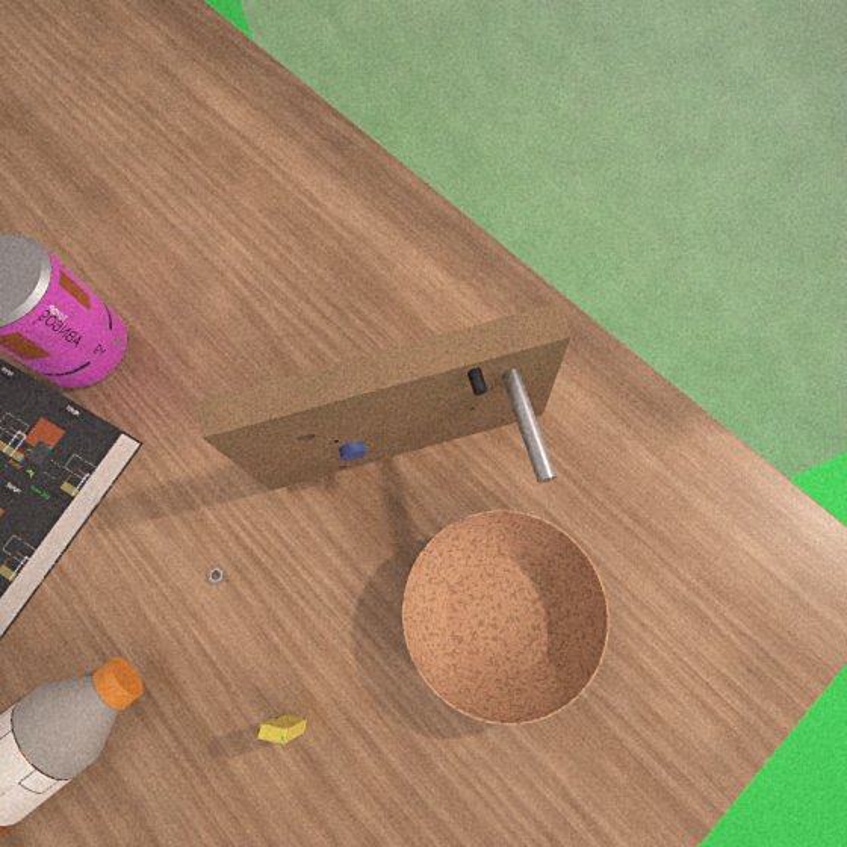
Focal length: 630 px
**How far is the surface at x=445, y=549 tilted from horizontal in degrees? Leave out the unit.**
58

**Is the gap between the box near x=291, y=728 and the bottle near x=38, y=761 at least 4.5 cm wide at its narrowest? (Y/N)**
Y.

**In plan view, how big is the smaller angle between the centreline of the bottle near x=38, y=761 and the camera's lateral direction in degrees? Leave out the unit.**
38

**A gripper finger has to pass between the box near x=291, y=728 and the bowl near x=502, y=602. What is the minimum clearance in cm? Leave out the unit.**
8.3

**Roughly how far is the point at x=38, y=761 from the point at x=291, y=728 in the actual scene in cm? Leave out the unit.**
14.8

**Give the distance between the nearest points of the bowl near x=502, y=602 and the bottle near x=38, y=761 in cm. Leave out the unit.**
17.7

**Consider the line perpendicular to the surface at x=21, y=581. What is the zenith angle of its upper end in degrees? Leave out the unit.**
89

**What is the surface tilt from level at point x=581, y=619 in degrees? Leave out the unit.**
53

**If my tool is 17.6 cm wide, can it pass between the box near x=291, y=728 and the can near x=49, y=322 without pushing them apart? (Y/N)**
Y.

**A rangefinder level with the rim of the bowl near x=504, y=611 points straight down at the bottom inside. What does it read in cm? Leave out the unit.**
4.0

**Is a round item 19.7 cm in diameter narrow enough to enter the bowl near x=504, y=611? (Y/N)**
N.

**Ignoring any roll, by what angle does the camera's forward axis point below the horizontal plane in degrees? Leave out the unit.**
71

